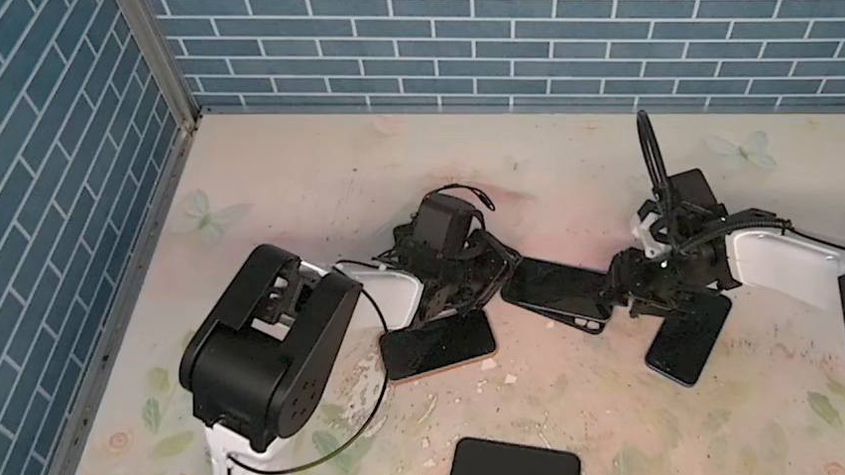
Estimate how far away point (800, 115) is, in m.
1.269
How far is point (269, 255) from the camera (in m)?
0.584
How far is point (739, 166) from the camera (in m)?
1.177
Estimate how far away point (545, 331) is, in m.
0.975
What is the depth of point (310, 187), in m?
1.132
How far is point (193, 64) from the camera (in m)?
1.200
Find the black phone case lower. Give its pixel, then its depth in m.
(488, 472), 0.854 m
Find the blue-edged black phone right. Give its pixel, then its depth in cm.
(678, 352), 96.7 cm
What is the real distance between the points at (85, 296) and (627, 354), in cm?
72.6
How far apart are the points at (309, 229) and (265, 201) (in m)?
0.089
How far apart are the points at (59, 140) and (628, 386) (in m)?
0.782
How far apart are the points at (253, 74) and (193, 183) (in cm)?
20.5
